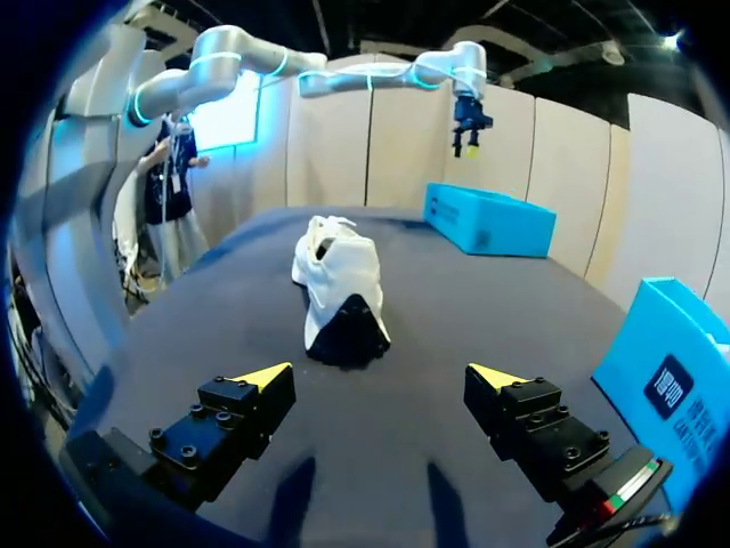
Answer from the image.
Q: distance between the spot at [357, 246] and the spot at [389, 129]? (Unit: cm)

174.1 centimetres

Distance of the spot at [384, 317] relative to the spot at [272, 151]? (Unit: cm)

205.5 centimetres

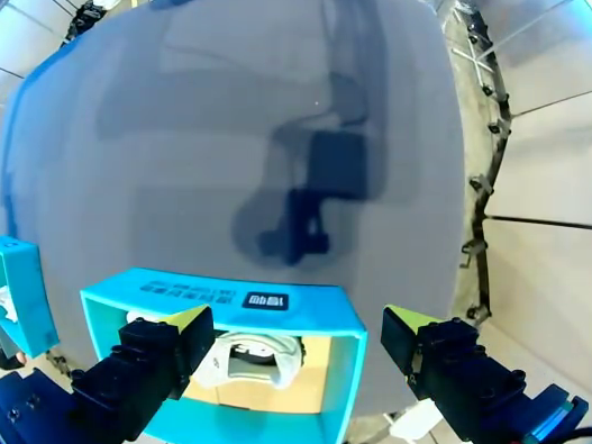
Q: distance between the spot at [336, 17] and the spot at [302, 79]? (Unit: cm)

17.7 centimetres

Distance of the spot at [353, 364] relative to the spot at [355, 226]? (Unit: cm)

20.2 centimetres

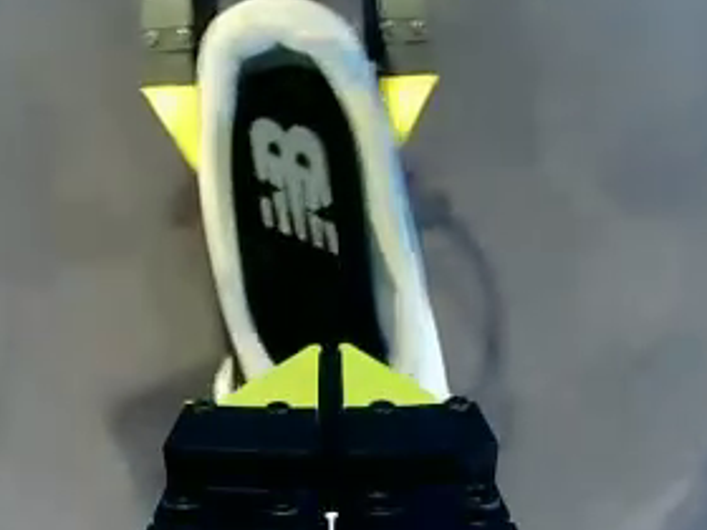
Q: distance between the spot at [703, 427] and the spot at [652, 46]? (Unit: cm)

26.4 centimetres

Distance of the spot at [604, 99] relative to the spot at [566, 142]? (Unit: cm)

3.6 centimetres

